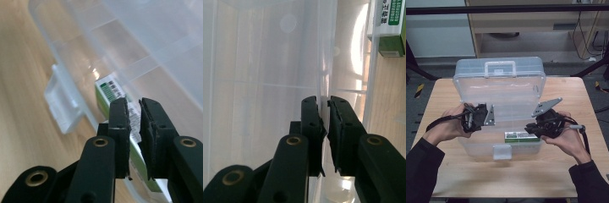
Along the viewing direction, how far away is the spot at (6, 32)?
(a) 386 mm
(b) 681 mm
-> a
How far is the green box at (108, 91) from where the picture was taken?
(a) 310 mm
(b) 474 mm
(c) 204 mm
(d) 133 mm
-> c
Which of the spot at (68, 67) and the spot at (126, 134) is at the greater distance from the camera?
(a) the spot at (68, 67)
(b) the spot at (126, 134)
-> a
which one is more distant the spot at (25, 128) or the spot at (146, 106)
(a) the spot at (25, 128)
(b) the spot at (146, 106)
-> a
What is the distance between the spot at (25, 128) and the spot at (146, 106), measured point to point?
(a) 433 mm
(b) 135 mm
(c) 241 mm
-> c
